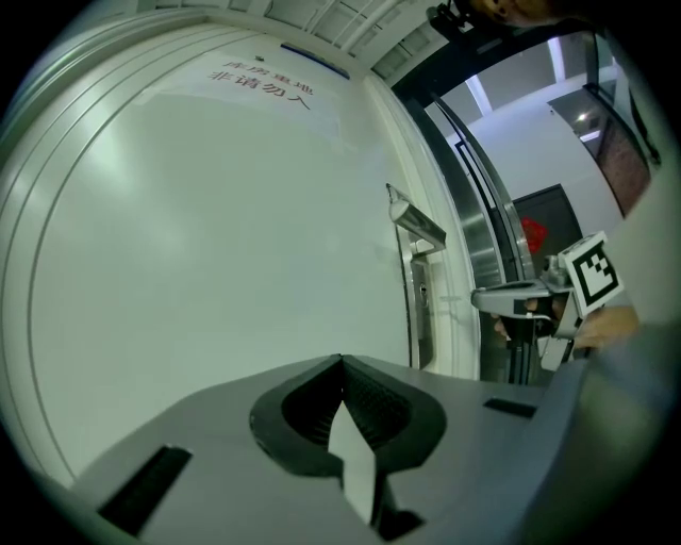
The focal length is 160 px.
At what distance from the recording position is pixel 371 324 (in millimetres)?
182

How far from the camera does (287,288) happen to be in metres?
0.136

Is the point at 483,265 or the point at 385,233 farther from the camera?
the point at 483,265

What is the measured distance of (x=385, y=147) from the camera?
328mm

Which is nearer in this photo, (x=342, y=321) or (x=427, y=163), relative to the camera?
(x=342, y=321)

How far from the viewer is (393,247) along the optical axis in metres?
0.238

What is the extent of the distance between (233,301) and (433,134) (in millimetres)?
991

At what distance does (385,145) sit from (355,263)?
0.355 meters

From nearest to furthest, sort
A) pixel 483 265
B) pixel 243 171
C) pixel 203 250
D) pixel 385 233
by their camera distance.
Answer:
pixel 203 250
pixel 243 171
pixel 385 233
pixel 483 265

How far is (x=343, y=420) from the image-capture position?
0.135 meters

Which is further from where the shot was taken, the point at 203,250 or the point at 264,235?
the point at 264,235

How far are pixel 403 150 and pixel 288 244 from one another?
16.77 inches

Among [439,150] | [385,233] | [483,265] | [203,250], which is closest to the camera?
[203,250]

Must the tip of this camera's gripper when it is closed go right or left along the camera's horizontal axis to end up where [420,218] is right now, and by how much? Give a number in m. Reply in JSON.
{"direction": "right", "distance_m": 0.075}

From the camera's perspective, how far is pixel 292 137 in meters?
0.172

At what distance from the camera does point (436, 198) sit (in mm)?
321

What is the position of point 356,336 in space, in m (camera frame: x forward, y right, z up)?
(0.166, 0.016, -0.069)

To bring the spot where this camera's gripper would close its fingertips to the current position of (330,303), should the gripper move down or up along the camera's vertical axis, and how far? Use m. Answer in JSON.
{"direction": "up", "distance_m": 0.023}

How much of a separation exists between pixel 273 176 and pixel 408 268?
218 millimetres

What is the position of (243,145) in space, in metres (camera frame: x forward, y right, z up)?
(0.132, -0.109, 0.141)

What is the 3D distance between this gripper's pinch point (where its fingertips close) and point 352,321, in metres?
0.057

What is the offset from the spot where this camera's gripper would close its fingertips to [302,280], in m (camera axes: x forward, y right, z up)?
(0.035, -0.045, 0.046)

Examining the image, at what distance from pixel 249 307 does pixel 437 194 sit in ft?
1.387

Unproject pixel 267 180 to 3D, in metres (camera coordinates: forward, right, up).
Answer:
(0.143, -0.077, 0.095)

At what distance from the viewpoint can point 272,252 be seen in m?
0.134

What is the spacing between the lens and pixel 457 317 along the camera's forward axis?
26.2 centimetres

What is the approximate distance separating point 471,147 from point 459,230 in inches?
58.74
